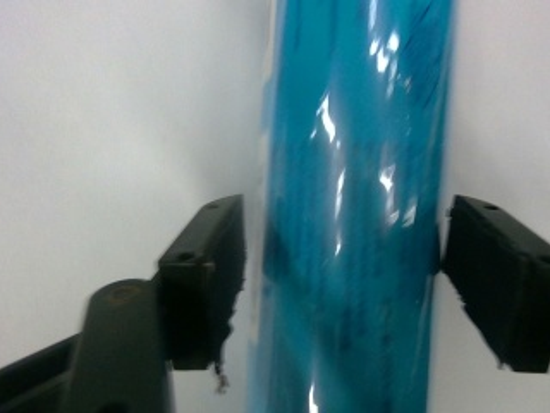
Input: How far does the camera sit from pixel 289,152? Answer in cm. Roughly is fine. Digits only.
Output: 9
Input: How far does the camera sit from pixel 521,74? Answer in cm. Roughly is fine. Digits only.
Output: 15
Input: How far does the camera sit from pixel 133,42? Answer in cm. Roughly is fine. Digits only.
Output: 14
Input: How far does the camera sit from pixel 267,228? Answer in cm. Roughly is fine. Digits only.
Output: 9
